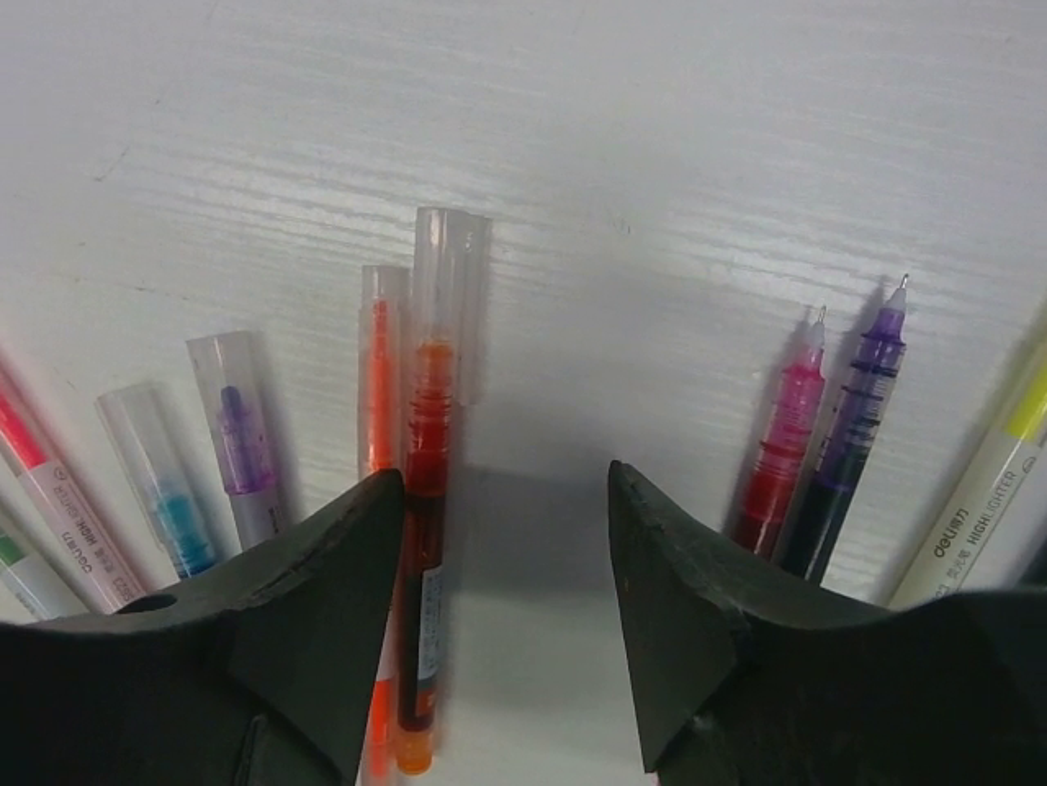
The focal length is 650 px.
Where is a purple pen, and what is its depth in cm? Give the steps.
Location: (223, 361)
Opposite edges: (214, 445), (266, 435)
Size in the image = √((266 − 214)² + (445 − 435)²) = 53 px
Actual size ≈ 1.2 cm
Distance from the camera = focal length × actual size / size in the image = 650 × 1.2 / 53 = 14.7 cm
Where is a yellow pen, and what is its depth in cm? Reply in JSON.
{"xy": [1008, 451], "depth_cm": 13.8}
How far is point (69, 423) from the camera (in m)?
0.17
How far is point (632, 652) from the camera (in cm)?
11.5
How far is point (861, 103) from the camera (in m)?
0.13
